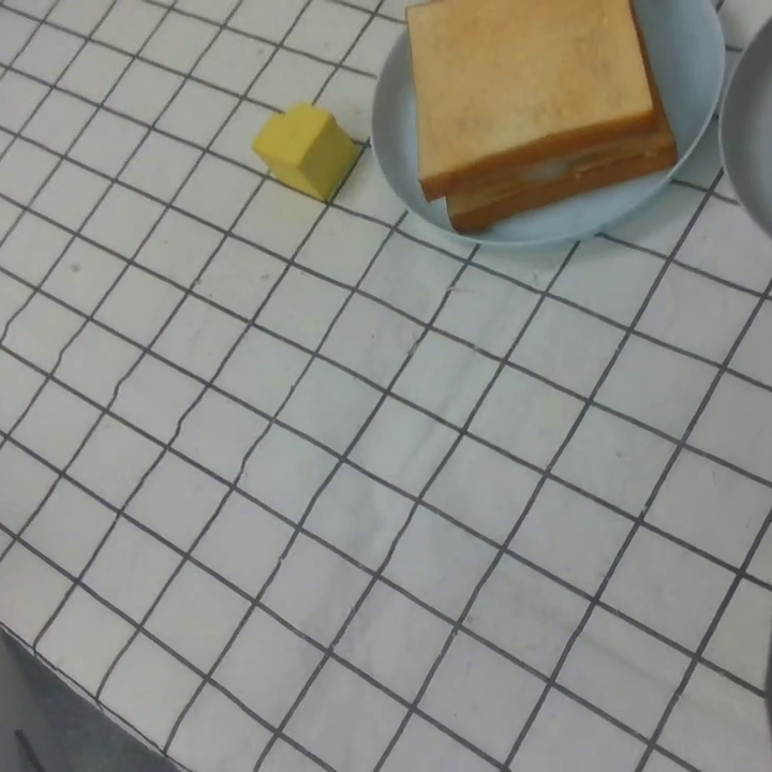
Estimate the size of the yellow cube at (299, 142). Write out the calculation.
Physical size ~ 5.0 cm
Opposite edges: (266, 122), (346, 172)
Size in pixels = sqrt((346 - 266)**2 + (172 - 122)**2) = 94 px
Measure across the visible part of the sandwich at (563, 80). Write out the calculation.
Physical size ~ 11.4 cm
Opposite edges: (419, 126), (646, 55)
Size in pixels = sqrt((646 - 419)**2 + (126 - 55)**2) = 238 px
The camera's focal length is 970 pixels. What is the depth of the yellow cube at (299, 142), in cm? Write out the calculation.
Distance = focal length * physical size / size in pixels = 970 * 5.0 / 94 = 51.6 cm
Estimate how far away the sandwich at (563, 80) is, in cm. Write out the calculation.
Distance = focal length * physical size / size in pixels = 970 * 11.4 / 238 = 46.5 cm
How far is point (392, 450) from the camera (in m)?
0.475
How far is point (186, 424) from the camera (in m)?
0.518
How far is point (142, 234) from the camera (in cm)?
57.7
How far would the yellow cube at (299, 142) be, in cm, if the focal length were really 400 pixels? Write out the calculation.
Distance = focal length * physical size / size in pixels = 400 * 5.0 / 94 = 21.3 cm
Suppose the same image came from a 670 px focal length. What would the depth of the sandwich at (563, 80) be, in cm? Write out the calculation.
Distance = focal length * physical size / size in pixels = 670 * 11.4 / 238 = 32.1 cm
